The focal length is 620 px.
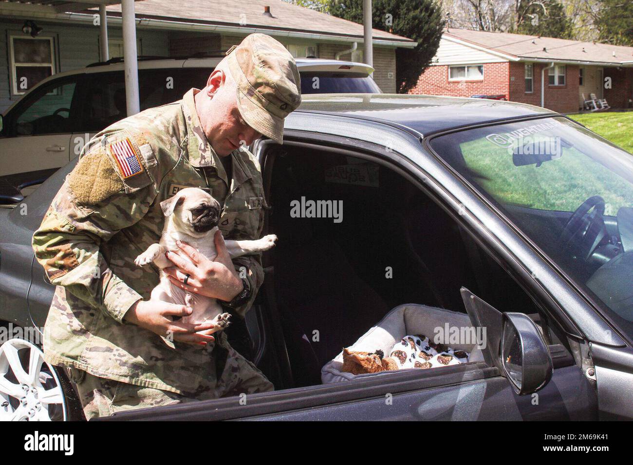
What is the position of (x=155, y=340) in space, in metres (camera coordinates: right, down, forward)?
(-0.50, 0.34, 1.93)

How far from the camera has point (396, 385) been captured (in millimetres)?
1658

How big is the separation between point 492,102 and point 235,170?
128 centimetres

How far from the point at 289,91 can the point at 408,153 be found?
0.44 m

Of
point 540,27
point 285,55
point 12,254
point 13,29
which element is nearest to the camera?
point 285,55

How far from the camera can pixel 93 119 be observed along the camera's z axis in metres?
7.43

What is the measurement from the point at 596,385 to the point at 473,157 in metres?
0.83

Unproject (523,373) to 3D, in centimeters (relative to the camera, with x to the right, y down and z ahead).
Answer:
(49, 33, 147)

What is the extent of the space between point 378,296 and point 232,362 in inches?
46.7

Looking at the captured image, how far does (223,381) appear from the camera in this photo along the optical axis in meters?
2.09

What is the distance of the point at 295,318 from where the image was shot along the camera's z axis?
2.73 m

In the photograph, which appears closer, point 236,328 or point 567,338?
point 567,338

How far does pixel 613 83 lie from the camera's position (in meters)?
37.8

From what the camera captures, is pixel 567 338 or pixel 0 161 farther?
pixel 0 161

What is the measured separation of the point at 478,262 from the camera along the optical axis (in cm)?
257

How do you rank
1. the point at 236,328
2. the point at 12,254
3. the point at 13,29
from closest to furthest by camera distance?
the point at 236,328 → the point at 12,254 → the point at 13,29

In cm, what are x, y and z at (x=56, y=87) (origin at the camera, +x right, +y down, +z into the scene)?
(-323, -181, 770)

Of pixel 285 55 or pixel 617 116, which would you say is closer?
pixel 285 55

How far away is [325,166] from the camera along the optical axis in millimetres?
3082

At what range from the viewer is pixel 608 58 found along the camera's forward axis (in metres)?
35.7

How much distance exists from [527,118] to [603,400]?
127 centimetres

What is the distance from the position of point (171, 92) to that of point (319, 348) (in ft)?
15.2

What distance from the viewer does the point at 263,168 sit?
2.54 metres
